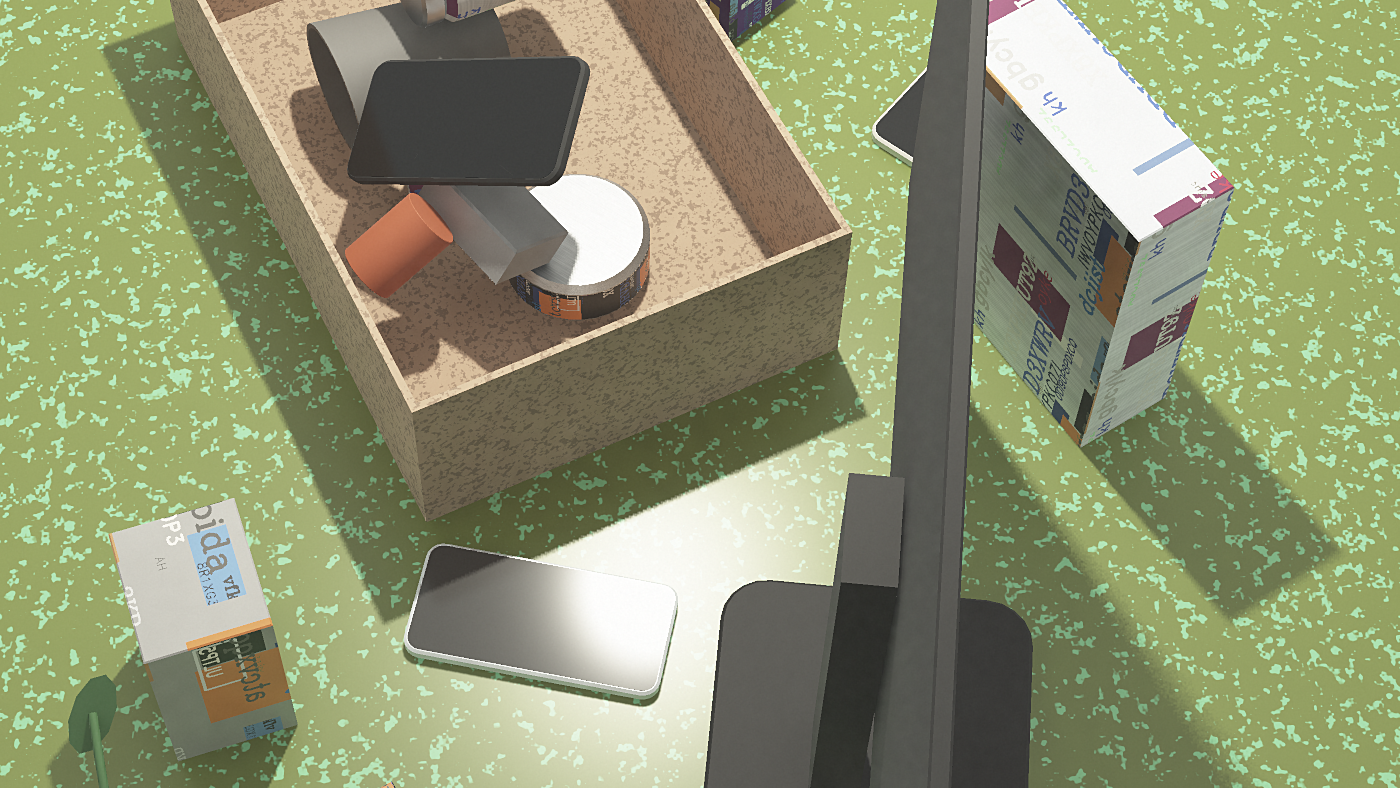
**Does a 0.04 m opening suffice to grasp the box @ (203, 628) across its width? (yes/no)**
No

**Quick one: depth of the phone @ (542, 621)? In metres, please. Round it.**
Approx. 1.5 m

**Report the depth value at the box @ (203, 628). In metres, please. Round it.**
Approx. 1.3 m

